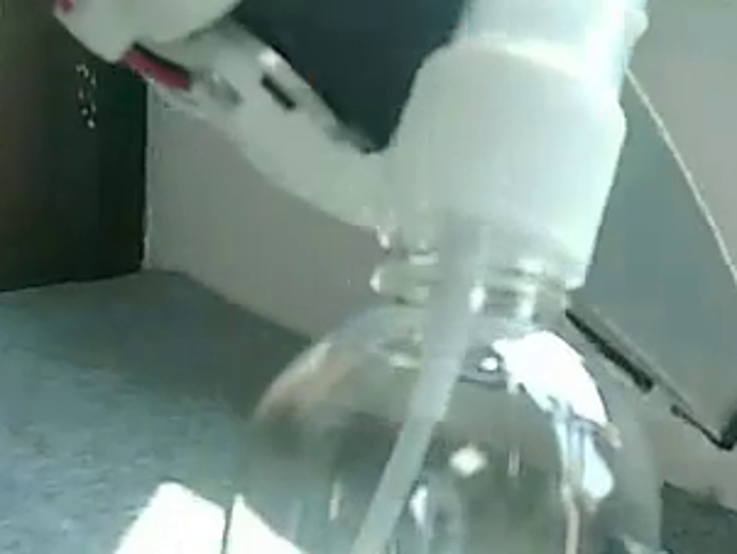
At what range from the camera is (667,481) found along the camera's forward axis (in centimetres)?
53.8

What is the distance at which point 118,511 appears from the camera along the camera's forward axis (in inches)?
18.77

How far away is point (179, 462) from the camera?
525 mm

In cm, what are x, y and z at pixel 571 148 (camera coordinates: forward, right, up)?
(11.0, 2.0, 1.3)

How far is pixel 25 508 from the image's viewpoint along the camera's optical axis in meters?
0.47

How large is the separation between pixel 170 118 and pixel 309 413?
0.68m

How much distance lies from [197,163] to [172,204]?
4.4cm

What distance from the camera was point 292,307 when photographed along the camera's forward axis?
0.72 m

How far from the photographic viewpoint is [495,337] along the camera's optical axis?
0.11 m

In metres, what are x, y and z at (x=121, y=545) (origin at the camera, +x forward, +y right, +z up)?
(0.451, -0.101, -0.109)

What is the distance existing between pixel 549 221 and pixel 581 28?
21mm

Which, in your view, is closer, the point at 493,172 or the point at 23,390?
the point at 493,172

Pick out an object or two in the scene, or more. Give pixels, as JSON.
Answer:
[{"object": "clear bottle", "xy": [454, 506]}]

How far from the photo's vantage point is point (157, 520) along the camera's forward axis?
1.545 feet

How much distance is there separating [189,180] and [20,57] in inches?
4.96

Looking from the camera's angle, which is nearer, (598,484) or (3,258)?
(598,484)

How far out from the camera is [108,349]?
66.0 centimetres

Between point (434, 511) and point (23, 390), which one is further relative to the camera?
point (23, 390)
